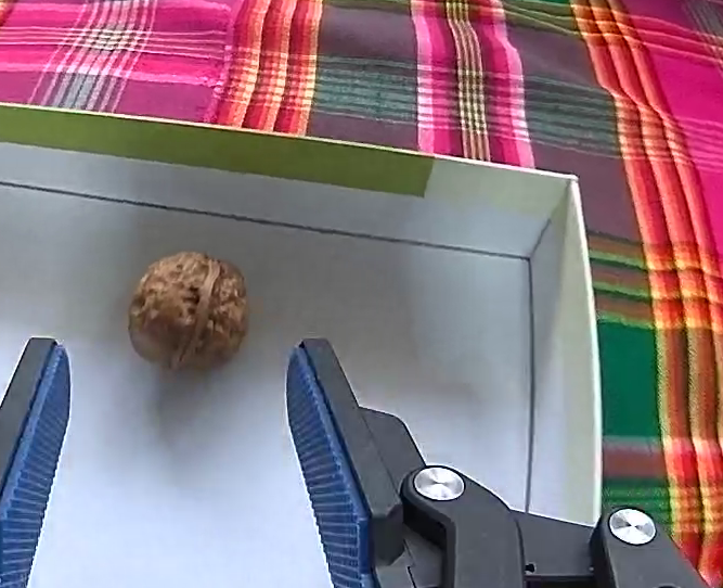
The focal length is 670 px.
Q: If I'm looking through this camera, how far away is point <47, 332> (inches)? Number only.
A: 6.4
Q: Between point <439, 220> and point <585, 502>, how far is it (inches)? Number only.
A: 3.4
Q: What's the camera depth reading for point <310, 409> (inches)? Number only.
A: 4.2
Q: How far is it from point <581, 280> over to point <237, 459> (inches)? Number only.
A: 3.5
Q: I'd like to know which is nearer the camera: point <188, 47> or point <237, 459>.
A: point <237, 459>
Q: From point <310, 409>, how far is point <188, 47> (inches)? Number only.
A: 6.7
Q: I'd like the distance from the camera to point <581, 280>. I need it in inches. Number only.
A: 5.8
